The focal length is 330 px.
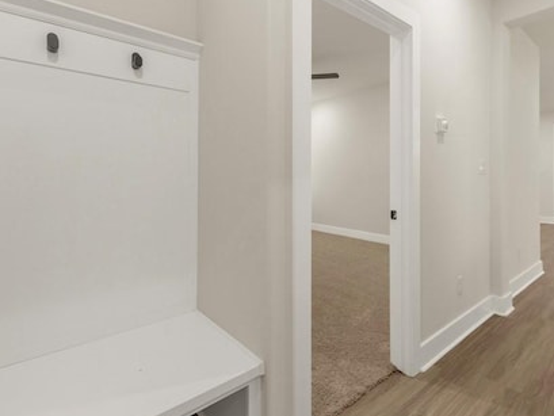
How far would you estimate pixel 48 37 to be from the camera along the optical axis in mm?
1244

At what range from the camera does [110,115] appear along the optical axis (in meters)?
1.43

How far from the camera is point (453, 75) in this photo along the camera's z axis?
7.16ft

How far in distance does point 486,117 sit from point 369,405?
7.59 feet

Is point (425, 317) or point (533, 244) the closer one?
point (425, 317)

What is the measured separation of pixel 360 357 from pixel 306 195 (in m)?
1.34

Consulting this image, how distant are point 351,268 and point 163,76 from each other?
3.16 meters

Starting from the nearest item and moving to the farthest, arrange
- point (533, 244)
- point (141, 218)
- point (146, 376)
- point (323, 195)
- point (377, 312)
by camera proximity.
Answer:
1. point (146, 376)
2. point (141, 218)
3. point (377, 312)
4. point (533, 244)
5. point (323, 195)

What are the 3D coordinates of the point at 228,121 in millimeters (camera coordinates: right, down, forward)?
(-218, -395, 1443)

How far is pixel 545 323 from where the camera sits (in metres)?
2.58

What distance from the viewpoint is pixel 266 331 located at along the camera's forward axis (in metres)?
1.30

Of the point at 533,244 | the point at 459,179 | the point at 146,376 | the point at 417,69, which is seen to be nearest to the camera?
the point at 146,376

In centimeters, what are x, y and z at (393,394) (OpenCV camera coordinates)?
(62, 99, 183)

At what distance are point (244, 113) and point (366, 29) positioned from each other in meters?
2.41

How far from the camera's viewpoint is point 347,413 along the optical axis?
5.58ft

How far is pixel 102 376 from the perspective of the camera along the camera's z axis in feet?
4.09

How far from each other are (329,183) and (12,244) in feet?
17.6

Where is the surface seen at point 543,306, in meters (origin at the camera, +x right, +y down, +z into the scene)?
(2.30, 0.83, 2.87)

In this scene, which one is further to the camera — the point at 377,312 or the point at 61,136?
the point at 377,312

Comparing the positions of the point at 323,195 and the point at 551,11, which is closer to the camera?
the point at 551,11

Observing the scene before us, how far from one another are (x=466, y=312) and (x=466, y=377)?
0.62m

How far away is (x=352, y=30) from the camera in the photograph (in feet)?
10.2

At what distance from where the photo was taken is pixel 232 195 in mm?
1450
